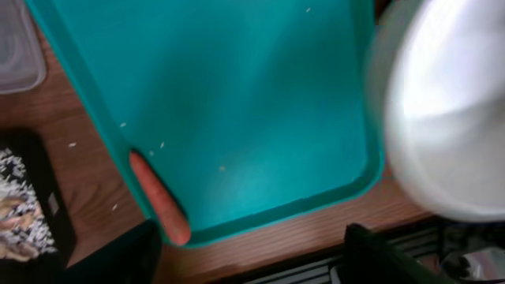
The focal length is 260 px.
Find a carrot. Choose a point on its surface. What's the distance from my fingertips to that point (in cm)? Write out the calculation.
Where the fingertips would meet: at (251, 233), depth ≈ 9.5 cm
Carrot: at (170, 217), depth ≈ 30.0 cm
Forward = object depth - fingertip depth = 30.0 - 9.5 = 20.5 cm
Right of the fingertips ≈ -9.6 cm
Down from the fingertips ≈ 5.4 cm
Distance = sqrt(forward^2 + right^2 + down^2) = sqrt(20.5^2 + (-9.6)^2 + 5.4^2) = 23.3 cm
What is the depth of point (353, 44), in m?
0.28
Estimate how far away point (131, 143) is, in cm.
28.5
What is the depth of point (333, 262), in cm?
38.3
